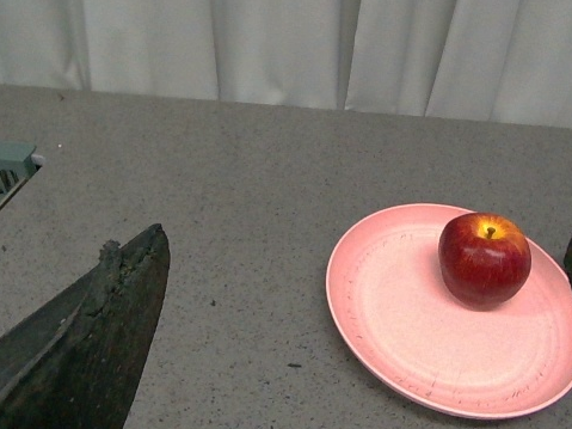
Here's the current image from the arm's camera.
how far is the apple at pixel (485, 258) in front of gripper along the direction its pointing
about 22.2 centimeters

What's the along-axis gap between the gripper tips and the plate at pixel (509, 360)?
about 17.6 centimeters

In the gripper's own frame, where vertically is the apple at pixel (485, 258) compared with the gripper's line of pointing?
down: 20.6 centimeters

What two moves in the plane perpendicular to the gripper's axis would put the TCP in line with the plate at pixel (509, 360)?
right: 14.7 centimeters, then down: 27.6 centimeters

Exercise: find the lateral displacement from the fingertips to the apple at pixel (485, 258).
right: 12.9 centimeters

